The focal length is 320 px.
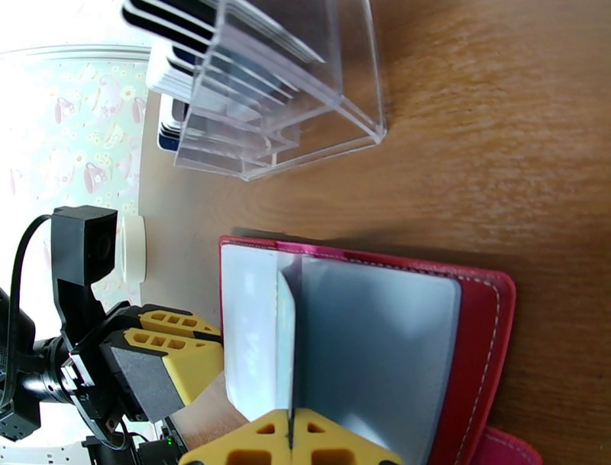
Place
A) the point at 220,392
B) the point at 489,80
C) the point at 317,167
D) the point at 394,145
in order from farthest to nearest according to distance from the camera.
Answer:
1. the point at 220,392
2. the point at 317,167
3. the point at 394,145
4. the point at 489,80

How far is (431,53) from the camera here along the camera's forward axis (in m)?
0.075

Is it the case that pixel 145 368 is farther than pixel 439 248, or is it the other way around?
pixel 145 368

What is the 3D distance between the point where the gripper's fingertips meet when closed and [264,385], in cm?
5.8

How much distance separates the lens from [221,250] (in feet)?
0.563

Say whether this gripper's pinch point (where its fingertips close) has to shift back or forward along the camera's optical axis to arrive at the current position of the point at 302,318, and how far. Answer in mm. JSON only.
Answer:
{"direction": "forward", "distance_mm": 27}

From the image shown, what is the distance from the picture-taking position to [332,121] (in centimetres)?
11.5

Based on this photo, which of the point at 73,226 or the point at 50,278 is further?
the point at 50,278

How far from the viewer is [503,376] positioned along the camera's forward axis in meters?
0.064

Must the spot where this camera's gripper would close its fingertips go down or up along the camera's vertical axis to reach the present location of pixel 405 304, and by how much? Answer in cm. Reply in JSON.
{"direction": "up", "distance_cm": 3.5}

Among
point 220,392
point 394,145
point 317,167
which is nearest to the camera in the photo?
point 394,145

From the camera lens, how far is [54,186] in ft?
1.641

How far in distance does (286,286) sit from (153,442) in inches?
16.47

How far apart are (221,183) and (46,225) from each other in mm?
555

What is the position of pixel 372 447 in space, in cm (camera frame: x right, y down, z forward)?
(1.7, 4.7, 6.5)

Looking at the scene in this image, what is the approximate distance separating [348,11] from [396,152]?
0.065 m

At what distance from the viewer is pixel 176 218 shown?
30.2cm

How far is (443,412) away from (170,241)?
31.7cm

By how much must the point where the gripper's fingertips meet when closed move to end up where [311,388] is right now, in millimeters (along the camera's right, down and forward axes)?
(1, 2, 24)

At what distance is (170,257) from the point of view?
33.0 centimetres

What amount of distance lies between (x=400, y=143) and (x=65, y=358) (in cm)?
24.0

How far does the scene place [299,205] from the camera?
0.133 meters

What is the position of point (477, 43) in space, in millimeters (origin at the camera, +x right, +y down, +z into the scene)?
(48, -57, 62)

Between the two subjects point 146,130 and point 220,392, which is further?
point 146,130

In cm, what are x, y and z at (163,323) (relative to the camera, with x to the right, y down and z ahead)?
(-8.7, 4.4, 18.5)

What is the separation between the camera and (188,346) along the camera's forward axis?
169 millimetres

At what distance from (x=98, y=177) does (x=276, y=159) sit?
59.6 cm
